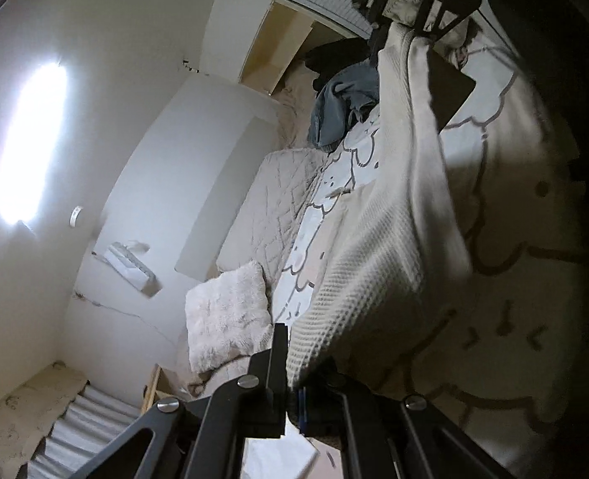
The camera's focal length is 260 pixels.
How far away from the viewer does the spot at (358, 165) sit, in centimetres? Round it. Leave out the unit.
78
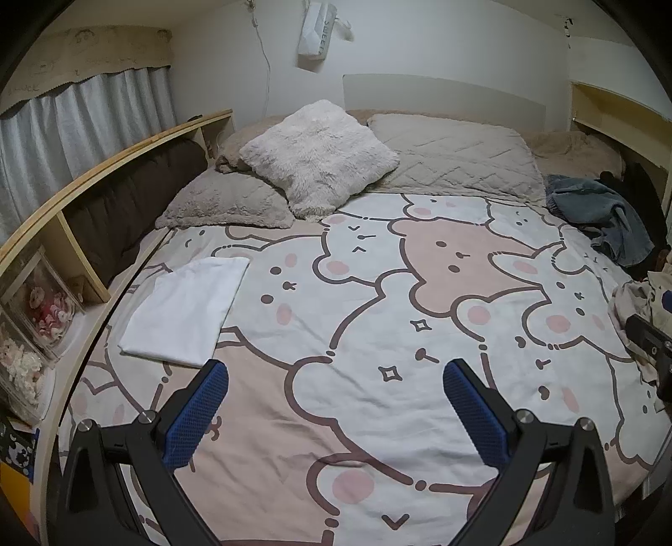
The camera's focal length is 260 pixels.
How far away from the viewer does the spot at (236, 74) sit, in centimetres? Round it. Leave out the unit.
86
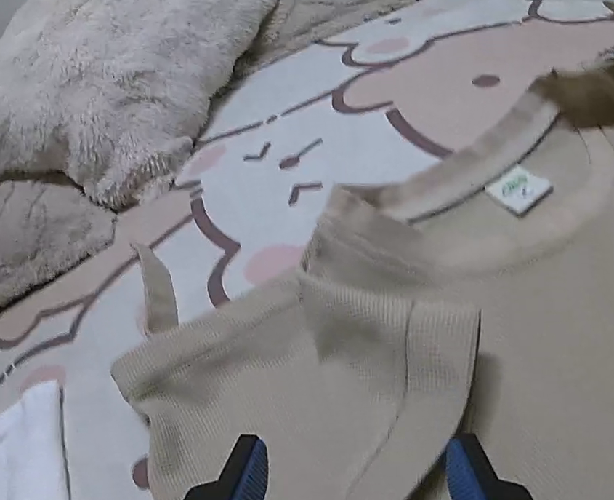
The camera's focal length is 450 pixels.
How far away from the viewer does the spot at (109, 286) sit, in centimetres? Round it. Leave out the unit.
36
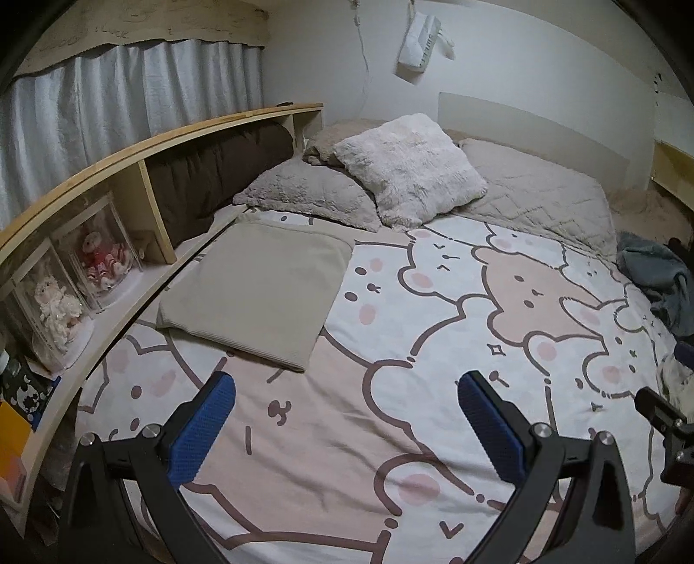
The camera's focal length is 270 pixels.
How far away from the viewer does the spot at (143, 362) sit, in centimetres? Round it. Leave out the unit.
33
